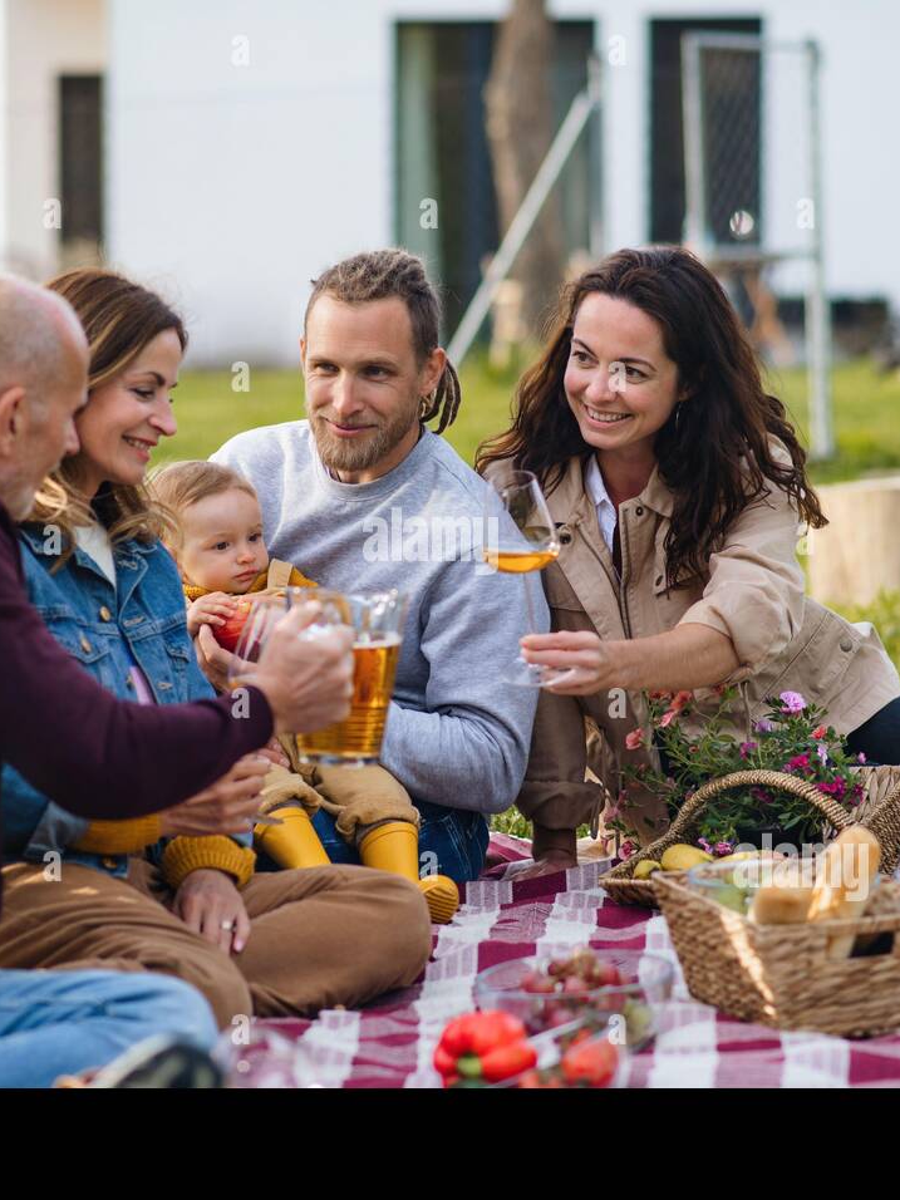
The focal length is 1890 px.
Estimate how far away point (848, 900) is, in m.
3.65
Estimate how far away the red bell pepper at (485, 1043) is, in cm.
324.4
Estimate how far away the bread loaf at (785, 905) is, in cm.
360.7
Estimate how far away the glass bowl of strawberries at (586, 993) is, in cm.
356.9
